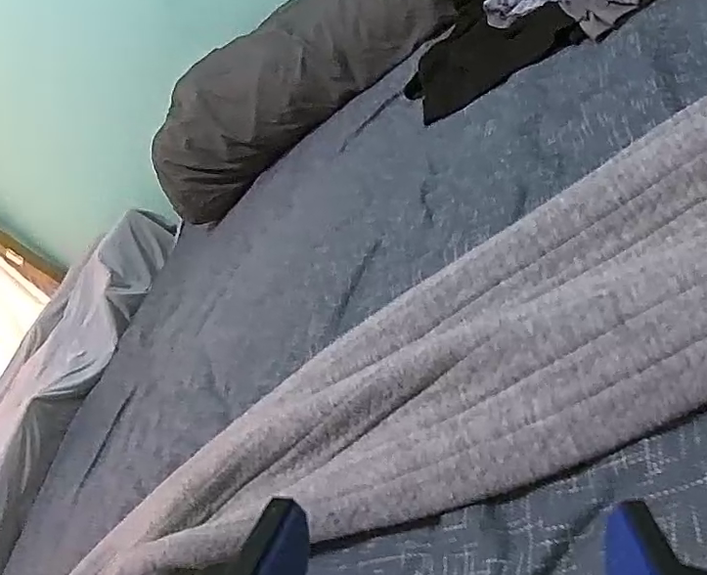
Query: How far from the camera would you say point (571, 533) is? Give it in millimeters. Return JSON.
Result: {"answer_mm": 183}
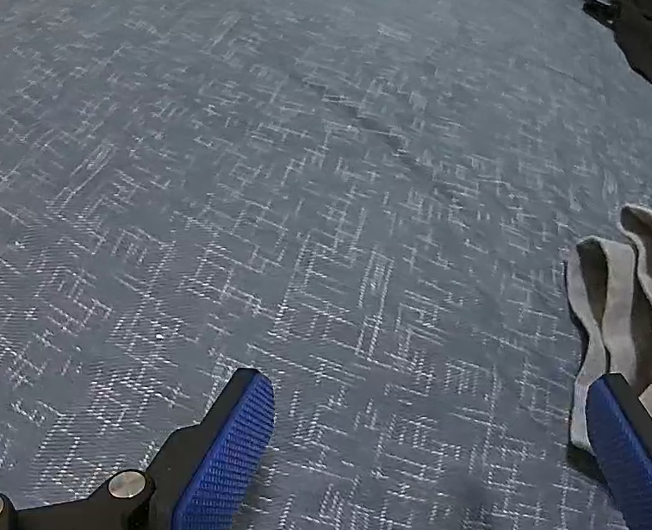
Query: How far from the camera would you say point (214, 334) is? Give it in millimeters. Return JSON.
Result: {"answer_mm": 192}
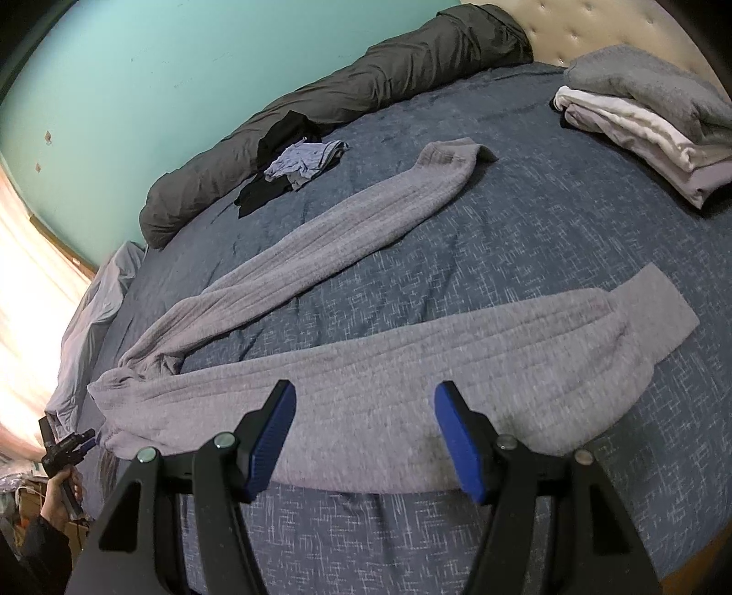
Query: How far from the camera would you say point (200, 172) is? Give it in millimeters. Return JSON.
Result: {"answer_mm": 873}
